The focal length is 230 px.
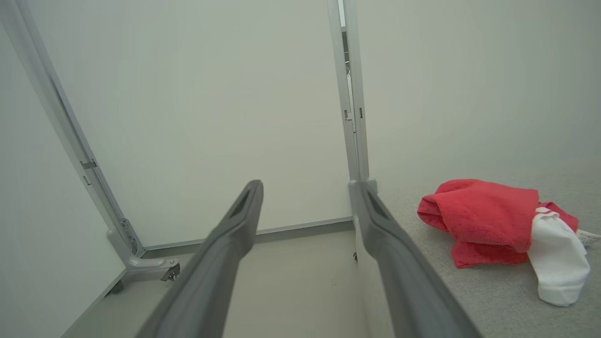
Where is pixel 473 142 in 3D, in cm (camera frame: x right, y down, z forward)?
(61.2, -9.1, 79.9)

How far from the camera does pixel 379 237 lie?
0.275 feet

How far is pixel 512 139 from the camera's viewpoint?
0.787 m

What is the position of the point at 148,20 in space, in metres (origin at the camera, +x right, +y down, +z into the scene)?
(-0.478, -0.467, 0.708)

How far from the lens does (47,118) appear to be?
0.686 metres

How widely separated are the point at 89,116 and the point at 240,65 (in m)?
0.596

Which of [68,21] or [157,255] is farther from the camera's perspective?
[157,255]

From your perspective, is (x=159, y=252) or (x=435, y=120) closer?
(x=435, y=120)

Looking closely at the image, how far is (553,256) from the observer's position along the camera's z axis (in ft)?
0.779

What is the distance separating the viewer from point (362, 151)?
832 millimetres

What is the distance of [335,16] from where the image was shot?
69.7 centimetres

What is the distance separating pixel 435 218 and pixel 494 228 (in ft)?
0.257

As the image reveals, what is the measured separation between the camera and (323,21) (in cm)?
70.3

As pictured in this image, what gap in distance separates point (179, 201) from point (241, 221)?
3.180 ft

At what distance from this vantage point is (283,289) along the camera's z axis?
75.1cm

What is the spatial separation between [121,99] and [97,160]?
275mm

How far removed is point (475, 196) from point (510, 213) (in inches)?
1.51

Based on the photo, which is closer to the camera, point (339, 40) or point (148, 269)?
point (339, 40)

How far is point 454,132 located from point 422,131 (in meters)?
0.110

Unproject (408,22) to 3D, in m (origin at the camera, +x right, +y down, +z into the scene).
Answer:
(0.332, -0.443, 0.688)

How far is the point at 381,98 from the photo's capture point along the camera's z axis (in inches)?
30.19
